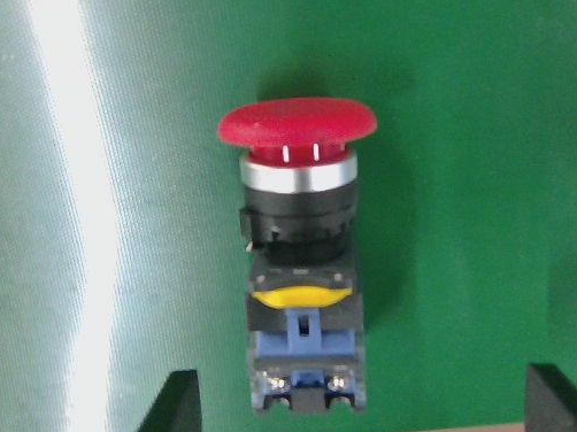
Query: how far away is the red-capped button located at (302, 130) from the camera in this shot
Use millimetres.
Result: 125 millimetres.
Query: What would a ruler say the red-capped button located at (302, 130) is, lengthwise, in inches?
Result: 1.5 inches.
